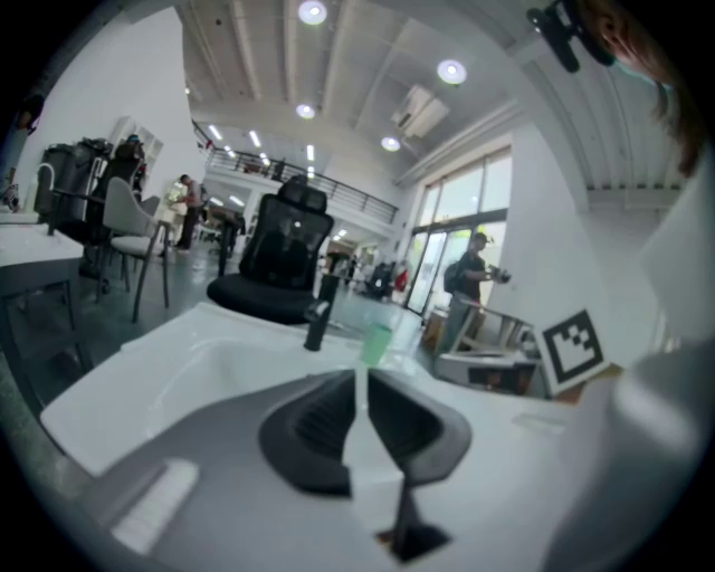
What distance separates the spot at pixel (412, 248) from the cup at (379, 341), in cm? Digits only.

529

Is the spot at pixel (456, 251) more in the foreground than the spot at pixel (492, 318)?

No.

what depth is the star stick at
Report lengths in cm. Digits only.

Not visible.

